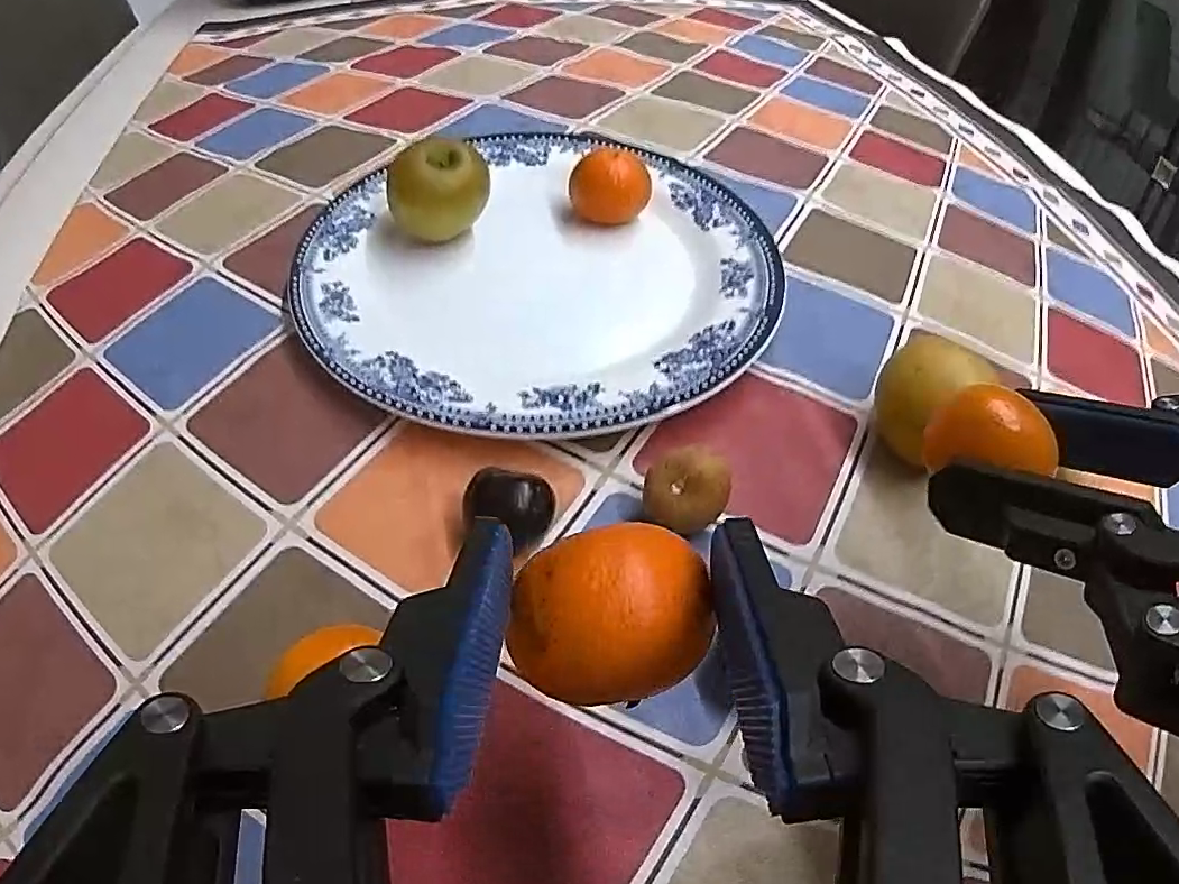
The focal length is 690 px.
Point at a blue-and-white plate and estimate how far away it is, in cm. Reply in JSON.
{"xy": [540, 325], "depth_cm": 27.6}
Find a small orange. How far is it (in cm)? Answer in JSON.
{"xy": [608, 184], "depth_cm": 31.6}
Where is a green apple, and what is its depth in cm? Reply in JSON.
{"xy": [440, 184], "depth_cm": 28.4}
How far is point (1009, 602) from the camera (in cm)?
19.9
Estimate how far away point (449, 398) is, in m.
0.233
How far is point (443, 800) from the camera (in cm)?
6.4
